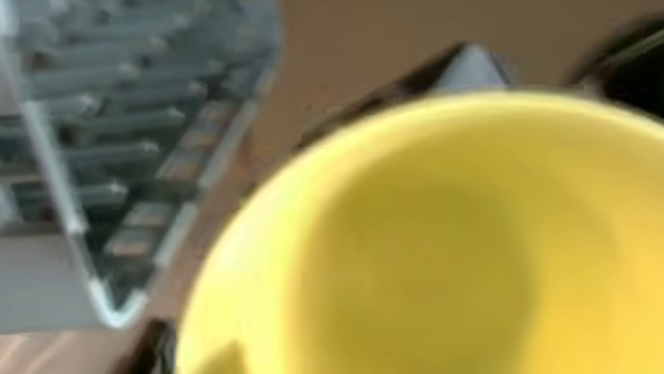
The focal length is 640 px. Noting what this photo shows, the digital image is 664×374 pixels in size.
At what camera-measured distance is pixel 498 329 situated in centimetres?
13.5

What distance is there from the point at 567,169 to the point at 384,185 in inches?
1.23

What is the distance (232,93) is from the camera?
23.66 inches

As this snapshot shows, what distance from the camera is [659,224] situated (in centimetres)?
11.3

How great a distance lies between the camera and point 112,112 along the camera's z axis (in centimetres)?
48.6

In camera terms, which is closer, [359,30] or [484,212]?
[484,212]

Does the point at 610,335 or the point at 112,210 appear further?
the point at 112,210

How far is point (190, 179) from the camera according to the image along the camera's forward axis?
463mm

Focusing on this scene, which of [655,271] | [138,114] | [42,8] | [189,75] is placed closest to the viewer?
[655,271]

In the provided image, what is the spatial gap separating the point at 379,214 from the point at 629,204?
0.043 m

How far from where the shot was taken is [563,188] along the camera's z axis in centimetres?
11.9

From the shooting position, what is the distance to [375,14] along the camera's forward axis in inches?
32.24

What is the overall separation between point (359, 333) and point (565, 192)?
47 mm

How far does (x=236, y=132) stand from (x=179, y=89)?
79 millimetres

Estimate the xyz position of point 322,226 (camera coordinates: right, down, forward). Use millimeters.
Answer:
(-2, 7, 123)

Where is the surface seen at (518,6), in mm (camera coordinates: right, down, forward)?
(220, -217, 802)

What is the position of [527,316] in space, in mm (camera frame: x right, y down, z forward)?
(38, 26, 133)

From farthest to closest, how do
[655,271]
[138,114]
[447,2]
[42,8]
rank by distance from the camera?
1. [447,2]
2. [138,114]
3. [42,8]
4. [655,271]

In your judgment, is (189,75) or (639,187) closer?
(639,187)

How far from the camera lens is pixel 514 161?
0.117 m

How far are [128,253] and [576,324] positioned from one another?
0.303 m

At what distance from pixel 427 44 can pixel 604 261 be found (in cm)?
73.6

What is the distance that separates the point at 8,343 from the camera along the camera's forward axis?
36.6 centimetres
